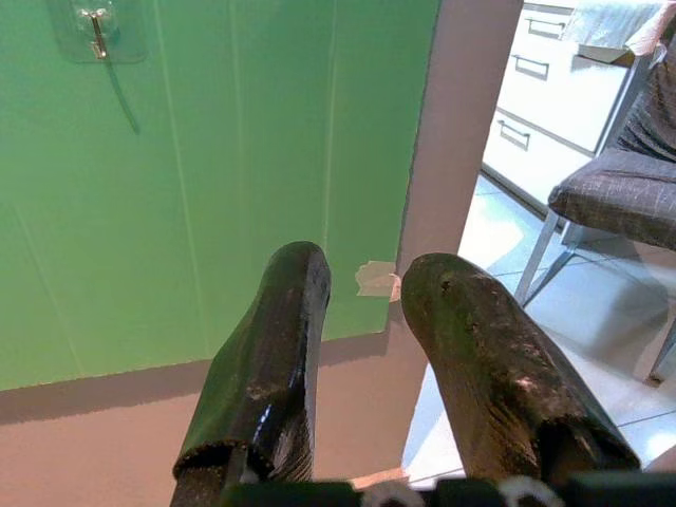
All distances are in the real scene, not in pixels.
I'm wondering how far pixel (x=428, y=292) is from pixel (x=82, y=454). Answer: 22.7 in
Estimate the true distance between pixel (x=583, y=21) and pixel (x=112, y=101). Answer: 51.3 in
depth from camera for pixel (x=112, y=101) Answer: 11.7 in
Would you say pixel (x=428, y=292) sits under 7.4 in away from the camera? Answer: Yes
